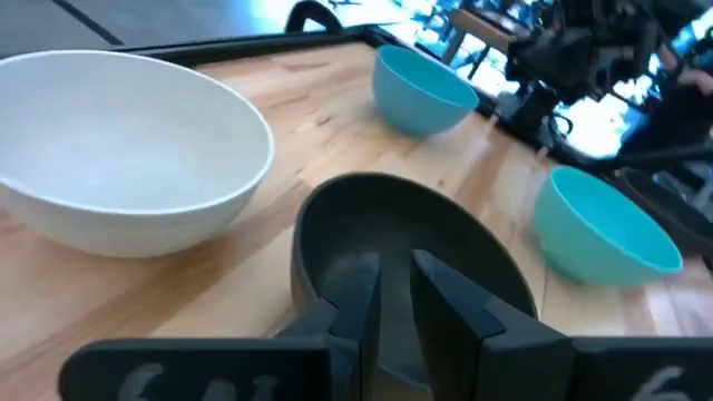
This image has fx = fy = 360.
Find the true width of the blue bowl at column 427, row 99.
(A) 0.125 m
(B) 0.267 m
A
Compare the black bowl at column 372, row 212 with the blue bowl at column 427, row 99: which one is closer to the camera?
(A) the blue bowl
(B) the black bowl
B
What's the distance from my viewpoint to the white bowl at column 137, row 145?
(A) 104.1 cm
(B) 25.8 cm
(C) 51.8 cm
B
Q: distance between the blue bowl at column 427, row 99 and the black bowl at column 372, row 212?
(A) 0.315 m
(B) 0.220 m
B
